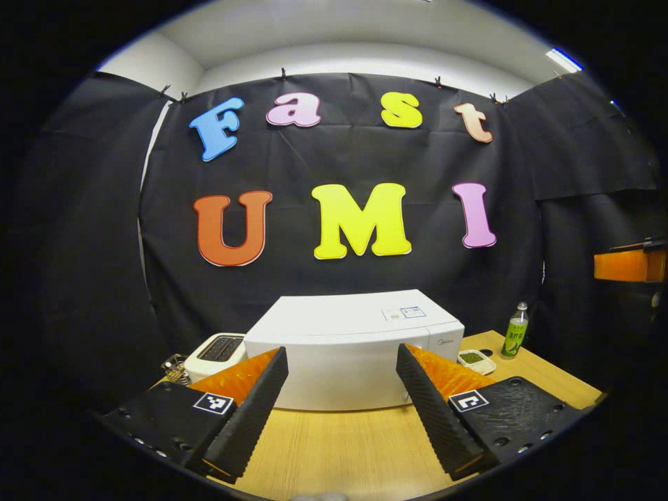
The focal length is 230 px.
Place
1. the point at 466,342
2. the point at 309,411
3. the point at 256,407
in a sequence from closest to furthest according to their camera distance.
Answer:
the point at 256,407 < the point at 309,411 < the point at 466,342

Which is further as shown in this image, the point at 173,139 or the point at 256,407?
the point at 173,139

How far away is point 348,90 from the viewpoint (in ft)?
2.527

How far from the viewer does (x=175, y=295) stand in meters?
0.724

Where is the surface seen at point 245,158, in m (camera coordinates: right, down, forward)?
(-0.352, -0.410, 0.757)

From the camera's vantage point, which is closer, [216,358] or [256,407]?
[256,407]

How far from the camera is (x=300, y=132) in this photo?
767 millimetres

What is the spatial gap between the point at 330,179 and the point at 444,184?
47.3 cm

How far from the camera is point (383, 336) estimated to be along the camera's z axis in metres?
0.355

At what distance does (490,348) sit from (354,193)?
2.646ft

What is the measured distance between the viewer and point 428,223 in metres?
0.819

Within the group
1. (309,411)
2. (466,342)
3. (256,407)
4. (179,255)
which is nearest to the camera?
(256,407)

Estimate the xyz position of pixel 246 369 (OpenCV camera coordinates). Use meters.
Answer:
(-0.054, 0.081, 0.109)

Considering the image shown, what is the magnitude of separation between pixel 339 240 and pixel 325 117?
592 mm

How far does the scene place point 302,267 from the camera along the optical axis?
2.598 ft

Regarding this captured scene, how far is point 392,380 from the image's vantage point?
0.360m

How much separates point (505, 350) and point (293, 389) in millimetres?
611

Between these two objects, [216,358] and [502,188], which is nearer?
[216,358]

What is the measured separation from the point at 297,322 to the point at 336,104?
956mm

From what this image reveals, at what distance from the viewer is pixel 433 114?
0.796 metres

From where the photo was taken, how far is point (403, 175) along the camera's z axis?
808 millimetres

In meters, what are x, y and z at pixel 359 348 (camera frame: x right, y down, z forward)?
(0.042, 0.193, 0.349)

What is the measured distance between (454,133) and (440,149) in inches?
5.65
